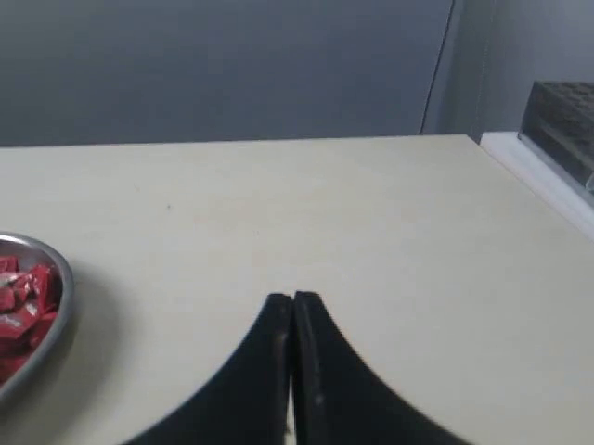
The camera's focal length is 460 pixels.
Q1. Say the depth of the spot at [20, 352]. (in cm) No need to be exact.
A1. 32 cm.

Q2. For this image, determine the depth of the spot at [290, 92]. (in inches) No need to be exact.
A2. 32 in.

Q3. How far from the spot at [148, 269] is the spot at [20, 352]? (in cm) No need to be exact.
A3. 12 cm.

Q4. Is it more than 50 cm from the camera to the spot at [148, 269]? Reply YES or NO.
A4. NO.

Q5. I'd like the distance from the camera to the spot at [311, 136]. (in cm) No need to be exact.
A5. 86 cm.

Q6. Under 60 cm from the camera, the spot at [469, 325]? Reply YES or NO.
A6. YES.

